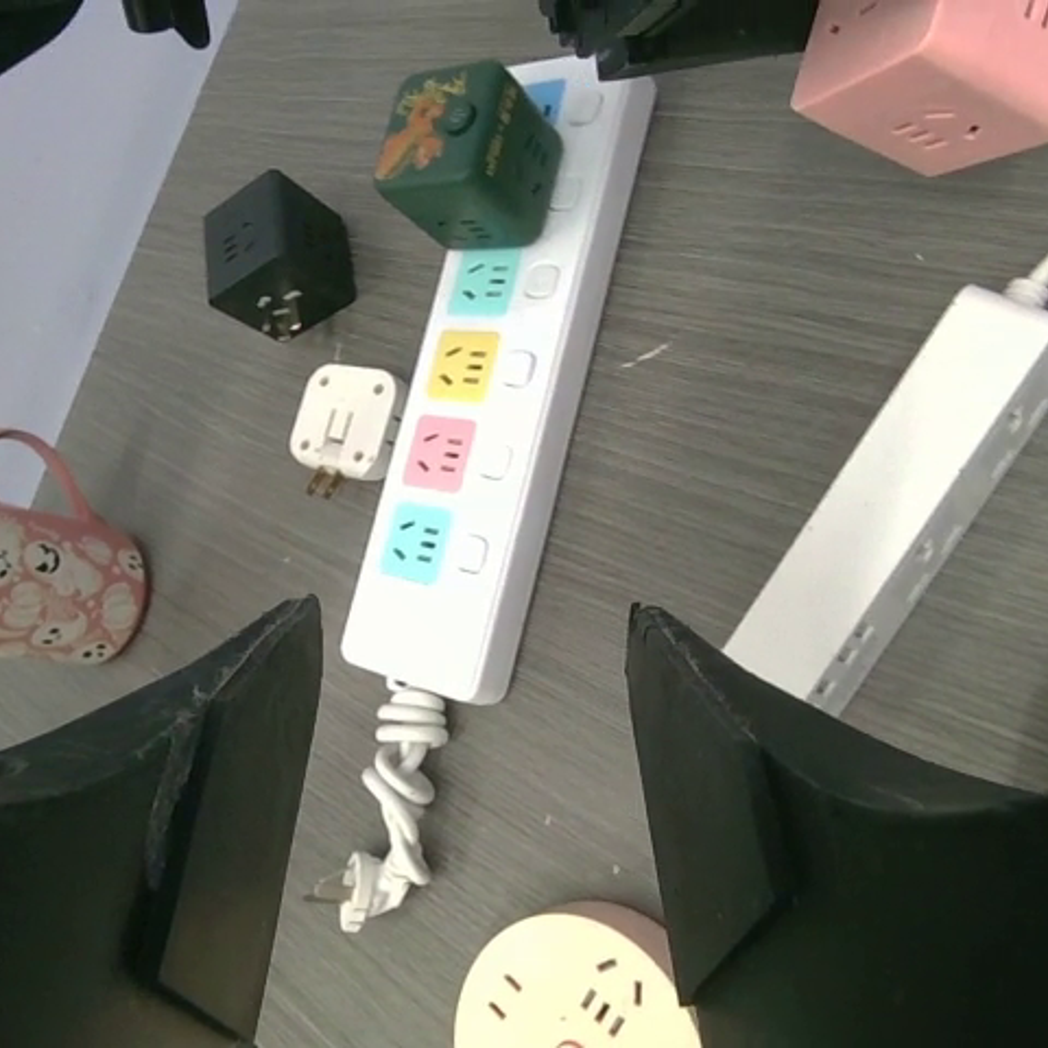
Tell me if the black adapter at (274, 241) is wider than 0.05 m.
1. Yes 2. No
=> 1.
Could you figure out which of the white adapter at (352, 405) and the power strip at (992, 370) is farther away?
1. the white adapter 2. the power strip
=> 1.
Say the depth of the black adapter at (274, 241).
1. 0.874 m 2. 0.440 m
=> 2.
